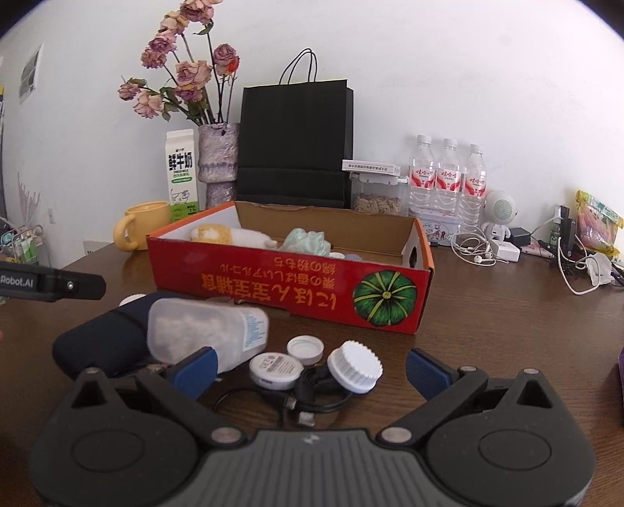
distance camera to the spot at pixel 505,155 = 54 centimeters
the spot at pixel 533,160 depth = 52 centimeters
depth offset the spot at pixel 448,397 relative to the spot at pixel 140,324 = -13 centimeters
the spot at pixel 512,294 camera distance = 36 centimeters
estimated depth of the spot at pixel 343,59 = 55 centimeters
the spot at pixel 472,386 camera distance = 7 centimeters
